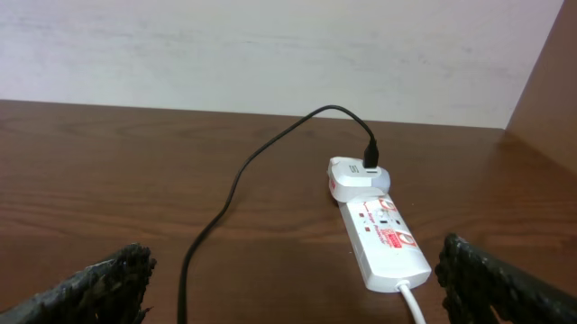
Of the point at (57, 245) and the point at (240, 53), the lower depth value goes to the point at (57, 245).
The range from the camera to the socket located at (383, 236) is 29.8 cm.
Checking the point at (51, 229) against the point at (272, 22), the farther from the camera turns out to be the point at (272, 22).
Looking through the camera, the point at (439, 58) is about 58.4 cm away.
